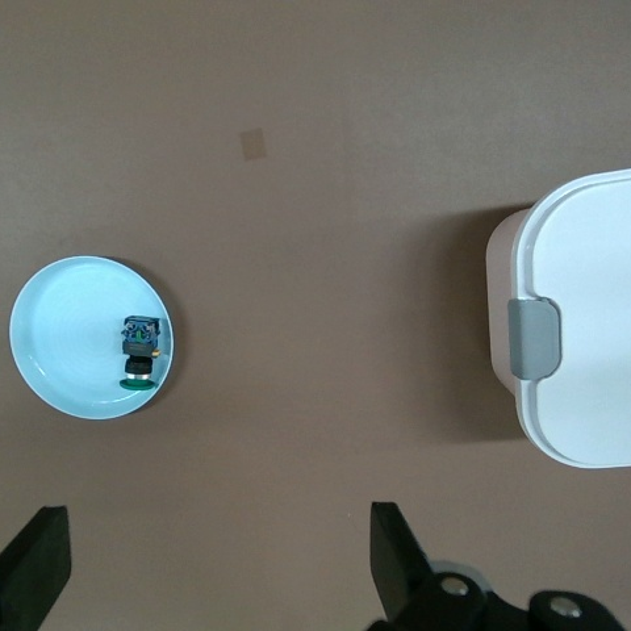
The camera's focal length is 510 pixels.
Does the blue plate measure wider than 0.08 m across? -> yes
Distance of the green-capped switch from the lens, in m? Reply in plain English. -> The camera is 0.548 m from the green-capped switch.
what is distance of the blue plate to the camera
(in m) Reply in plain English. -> Its depth is about 0.576 m.
